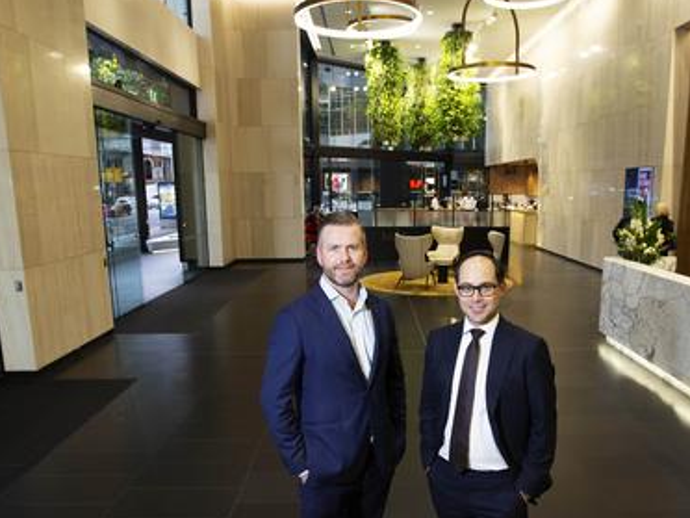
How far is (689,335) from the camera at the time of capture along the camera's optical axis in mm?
4153

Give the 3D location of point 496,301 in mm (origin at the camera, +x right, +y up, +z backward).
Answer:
(511, -140, -1600)

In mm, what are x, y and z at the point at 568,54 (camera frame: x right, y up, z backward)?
(5763, 5240, -11867)

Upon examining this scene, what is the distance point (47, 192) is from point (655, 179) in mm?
9104

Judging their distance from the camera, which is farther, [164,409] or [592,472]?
[164,409]

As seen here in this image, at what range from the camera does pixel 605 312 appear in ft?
18.7

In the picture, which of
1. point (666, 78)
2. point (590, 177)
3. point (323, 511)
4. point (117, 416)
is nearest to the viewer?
point (323, 511)

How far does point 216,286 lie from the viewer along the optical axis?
9.77 metres

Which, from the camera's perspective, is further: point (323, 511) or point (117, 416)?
point (117, 416)

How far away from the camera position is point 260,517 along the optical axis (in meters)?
3.05

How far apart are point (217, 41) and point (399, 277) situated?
22.2 ft

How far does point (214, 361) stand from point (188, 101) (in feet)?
23.0

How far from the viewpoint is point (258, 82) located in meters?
12.0

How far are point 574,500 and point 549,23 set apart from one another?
536 inches

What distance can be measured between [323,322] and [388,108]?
15.2 meters

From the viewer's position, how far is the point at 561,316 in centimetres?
695

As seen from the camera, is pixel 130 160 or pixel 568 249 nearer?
pixel 130 160

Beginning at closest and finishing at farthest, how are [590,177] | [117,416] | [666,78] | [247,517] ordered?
[247,517]
[117,416]
[666,78]
[590,177]

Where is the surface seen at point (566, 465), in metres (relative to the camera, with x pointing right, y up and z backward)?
(1.56, -1.43, -3.34)

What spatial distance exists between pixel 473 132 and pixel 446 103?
5.09 feet

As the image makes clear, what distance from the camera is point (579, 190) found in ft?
37.2

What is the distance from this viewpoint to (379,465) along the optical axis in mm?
1927

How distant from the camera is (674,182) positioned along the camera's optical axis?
7.93 metres
